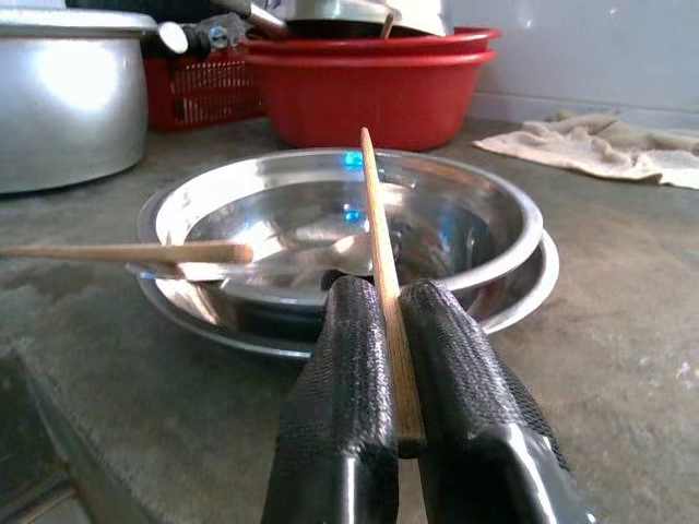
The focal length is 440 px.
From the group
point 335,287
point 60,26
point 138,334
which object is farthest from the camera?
point 60,26

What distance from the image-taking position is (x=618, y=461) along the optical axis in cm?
13.3

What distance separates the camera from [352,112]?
0.405m

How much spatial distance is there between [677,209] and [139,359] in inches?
14.22

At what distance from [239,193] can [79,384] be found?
109 millimetres

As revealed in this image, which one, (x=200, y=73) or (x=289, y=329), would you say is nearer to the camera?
(x=289, y=329)

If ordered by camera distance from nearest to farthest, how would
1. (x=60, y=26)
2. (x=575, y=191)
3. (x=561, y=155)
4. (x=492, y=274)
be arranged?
(x=492, y=274)
(x=60, y=26)
(x=575, y=191)
(x=561, y=155)

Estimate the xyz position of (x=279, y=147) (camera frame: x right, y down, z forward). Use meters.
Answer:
(-0.079, -0.121, 0.471)

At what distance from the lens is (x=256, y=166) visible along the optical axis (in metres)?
0.229

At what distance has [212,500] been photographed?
0.121 m

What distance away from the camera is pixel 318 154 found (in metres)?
0.243

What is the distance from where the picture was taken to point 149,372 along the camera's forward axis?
165mm

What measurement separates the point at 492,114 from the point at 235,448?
576mm

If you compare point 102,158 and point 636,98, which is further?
point 636,98

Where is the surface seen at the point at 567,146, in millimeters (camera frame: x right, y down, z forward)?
(222, -118, 452)

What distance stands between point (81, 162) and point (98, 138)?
2.3cm

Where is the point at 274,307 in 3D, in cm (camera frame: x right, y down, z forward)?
(-2.2, 1.3, 12.5)

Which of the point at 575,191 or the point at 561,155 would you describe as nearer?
the point at 575,191

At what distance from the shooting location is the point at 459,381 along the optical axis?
0.205 ft

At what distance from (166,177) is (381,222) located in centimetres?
29.3

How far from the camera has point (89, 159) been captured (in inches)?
13.64

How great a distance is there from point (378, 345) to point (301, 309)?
57mm

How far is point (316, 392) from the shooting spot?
6.2 centimetres
